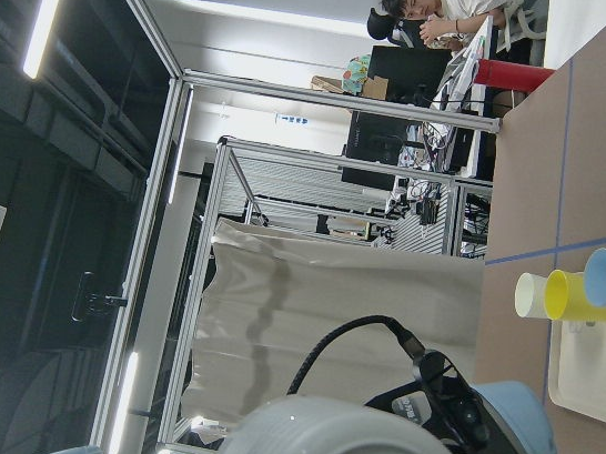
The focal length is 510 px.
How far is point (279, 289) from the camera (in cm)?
196.9
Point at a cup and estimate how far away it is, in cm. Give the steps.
Position in the image: (566, 301)
Edges: (581, 273), (581, 320)
Apparent span = 320 - 273 = 47 px
Real span ~ 6.8 cm
Distance = focal length * real span / apparent span = 510 * 6.8 / 47 = 73.8 cm
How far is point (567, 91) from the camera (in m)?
1.04
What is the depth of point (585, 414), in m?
0.78
